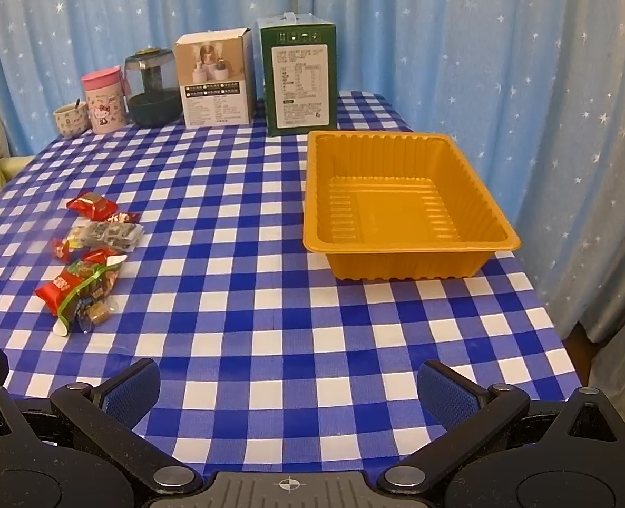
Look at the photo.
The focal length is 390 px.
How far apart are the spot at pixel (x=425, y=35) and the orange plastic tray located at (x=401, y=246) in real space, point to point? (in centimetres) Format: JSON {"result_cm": 71.8}
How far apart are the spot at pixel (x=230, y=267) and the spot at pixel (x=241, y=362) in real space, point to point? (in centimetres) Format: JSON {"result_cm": 12.7}
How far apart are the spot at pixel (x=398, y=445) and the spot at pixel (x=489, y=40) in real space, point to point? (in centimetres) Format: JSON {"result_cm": 90.8}
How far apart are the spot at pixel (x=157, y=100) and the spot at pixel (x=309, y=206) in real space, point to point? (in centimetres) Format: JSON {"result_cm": 53.8}
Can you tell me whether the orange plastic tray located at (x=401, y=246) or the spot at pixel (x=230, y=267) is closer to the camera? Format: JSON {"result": "orange plastic tray located at (x=401, y=246)"}
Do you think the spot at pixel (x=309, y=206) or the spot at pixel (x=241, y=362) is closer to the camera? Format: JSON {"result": "spot at pixel (x=241, y=362)"}
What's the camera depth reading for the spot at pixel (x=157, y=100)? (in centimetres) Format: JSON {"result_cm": 73.9}
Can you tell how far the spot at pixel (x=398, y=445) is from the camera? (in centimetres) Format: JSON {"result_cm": 26.8}
